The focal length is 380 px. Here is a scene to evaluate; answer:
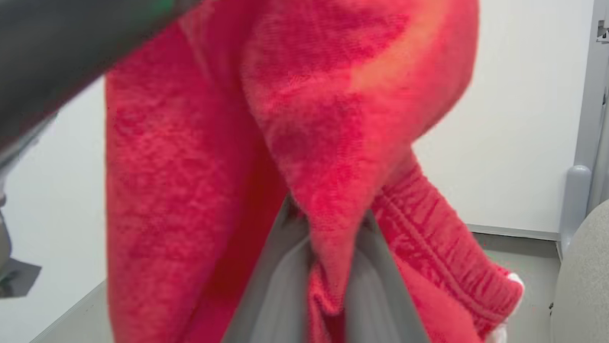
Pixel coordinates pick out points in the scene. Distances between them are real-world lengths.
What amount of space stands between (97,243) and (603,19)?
1.06 metres

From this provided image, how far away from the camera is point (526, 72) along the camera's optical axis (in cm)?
65.2

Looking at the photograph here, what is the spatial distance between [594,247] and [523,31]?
39.1cm

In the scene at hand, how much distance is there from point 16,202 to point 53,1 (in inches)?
31.55

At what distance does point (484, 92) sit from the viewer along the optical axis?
697mm

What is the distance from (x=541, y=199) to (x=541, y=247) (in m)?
0.15

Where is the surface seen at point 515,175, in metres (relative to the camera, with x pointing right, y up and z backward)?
(0.421, -0.008, -0.742)

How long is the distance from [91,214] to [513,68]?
896 millimetres

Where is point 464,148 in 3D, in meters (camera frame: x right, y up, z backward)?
(0.328, 0.046, -0.760)

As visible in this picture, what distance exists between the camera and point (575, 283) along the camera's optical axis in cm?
42.8

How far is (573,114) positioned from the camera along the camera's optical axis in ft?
2.14

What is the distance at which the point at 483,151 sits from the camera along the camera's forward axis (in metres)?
0.75

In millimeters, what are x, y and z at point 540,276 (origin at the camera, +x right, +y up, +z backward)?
(483, -214, -771)

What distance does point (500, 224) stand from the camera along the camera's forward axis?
801 millimetres

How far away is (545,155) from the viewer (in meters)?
0.70

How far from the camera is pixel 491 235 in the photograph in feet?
2.88

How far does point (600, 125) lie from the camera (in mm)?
644
